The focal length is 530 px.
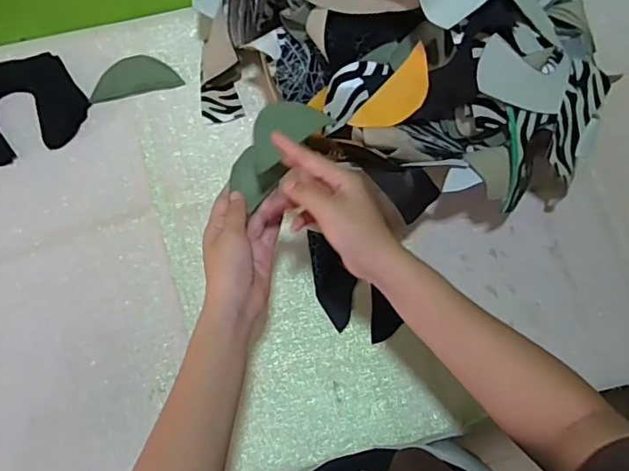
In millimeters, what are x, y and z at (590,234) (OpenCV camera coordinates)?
(330, 0, 636)

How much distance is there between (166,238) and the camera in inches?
24.38

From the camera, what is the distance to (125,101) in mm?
664

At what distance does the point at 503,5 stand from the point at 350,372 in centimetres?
40.3

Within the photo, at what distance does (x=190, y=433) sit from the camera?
38.6 centimetres

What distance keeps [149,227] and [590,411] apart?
48.2 cm

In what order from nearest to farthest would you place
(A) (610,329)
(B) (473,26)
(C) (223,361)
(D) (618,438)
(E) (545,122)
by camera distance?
(D) (618,438)
(C) (223,361)
(B) (473,26)
(E) (545,122)
(A) (610,329)

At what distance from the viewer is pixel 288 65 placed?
572 millimetres

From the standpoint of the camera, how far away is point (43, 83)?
65.3cm

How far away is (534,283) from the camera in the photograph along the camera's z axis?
0.618 meters

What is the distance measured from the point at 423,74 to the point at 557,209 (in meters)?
0.248

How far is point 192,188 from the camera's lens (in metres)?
0.640

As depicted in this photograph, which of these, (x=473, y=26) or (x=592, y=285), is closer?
(x=473, y=26)

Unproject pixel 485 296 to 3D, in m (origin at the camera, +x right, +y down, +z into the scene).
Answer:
(0.198, 0.072, 0.616)

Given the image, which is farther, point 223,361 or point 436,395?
point 436,395

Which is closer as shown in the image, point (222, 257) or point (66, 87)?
point (222, 257)

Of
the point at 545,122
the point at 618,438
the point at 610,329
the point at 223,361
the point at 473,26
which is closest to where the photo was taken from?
the point at 618,438

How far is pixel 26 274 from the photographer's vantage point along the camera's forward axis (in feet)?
1.984

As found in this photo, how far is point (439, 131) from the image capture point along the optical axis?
556 mm

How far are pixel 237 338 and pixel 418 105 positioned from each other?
0.955ft

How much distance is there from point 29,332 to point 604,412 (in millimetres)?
566

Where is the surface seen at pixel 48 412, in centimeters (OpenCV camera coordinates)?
(-28.5, 19.0, 56.1)

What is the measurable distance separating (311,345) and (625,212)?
412 millimetres
